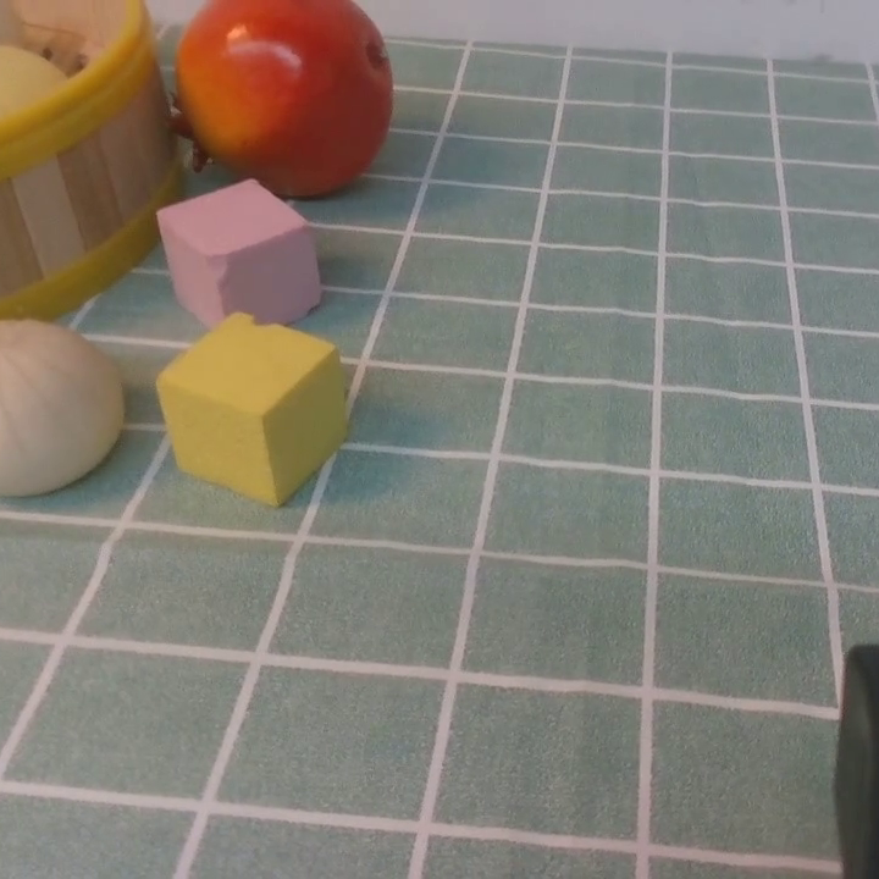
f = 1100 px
width (the yellow block): 5.4 cm
the yellow block distance from lens: 29.3 cm
